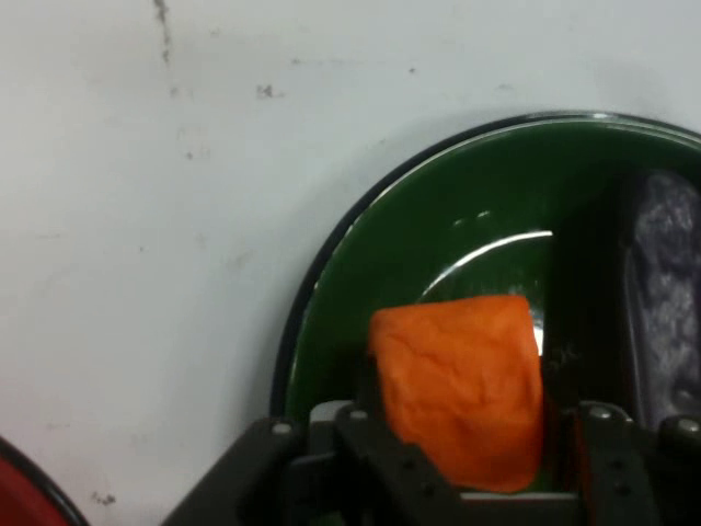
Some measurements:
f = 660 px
which is deeper the point at x=176, y=23 or the point at x=130, y=509
A. the point at x=176, y=23
B. the point at x=130, y=509
A
How much distance separates the camera from the green plate near x=416, y=252?
A. 0.248 meters
B. 0.141 meters
A
Judging from the image, how far is the point at x=450, y=194 from the green plate near x=416, y=252?
A. 0.025 meters
B. 0.012 meters
A
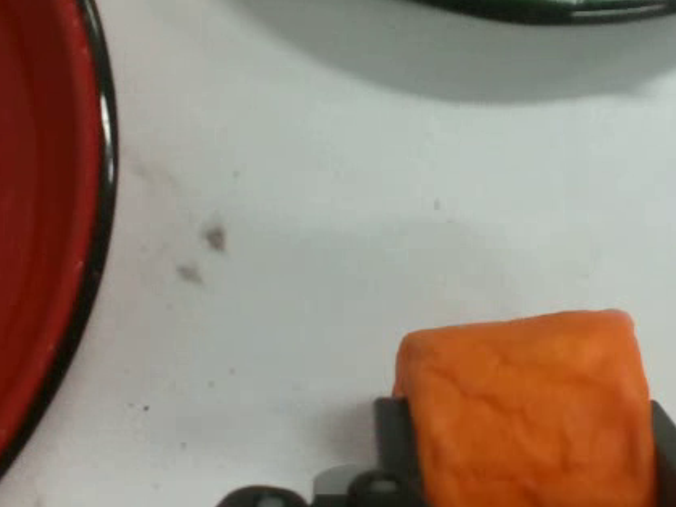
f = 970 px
which is deeper the point at x=617, y=470 or the point at x=254, y=417
A. the point at x=254, y=417
B. the point at x=617, y=470
A
How much distance separates the camera from the point at x=147, y=197?
A. 1.113 meters
B. 0.538 meters
C. 0.261 meters
D. 2.301 meters
C
Judging from the image, how far is the point at x=310, y=52 from the point at x=147, y=197?
A. 0.059 meters
B. 0.299 meters
C. 0.101 meters
D. 0.174 meters
A
